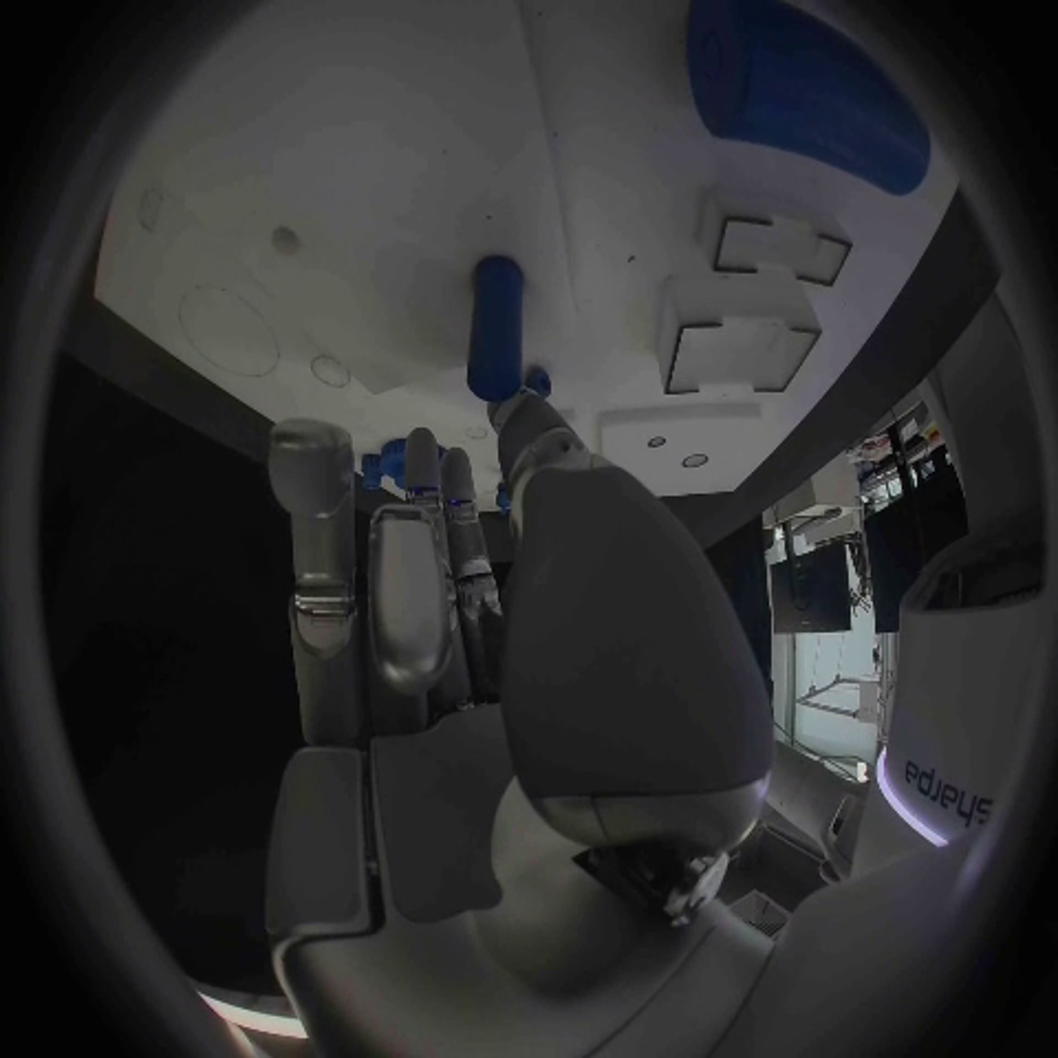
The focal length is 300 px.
The depth of the thick blue cylinder at [494, 364] is 7cm.
Taking its longest dimension, the thick blue cylinder at [494, 364] measures about 4cm.
